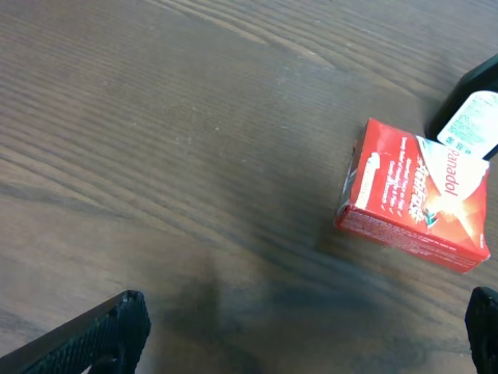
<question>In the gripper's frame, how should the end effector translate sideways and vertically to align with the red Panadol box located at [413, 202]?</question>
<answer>The sideways and vertical offset from the gripper's axis to the red Panadol box located at [413, 202] is 0.067m to the right and 0.021m down.</answer>
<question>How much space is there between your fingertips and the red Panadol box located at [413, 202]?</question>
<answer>About 0.123m from the red Panadol box located at [413, 202].</answer>
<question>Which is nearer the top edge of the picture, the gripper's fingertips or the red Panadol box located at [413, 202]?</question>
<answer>The red Panadol box located at [413, 202] is closer to the top edge than the gripper's fingertips.</answer>
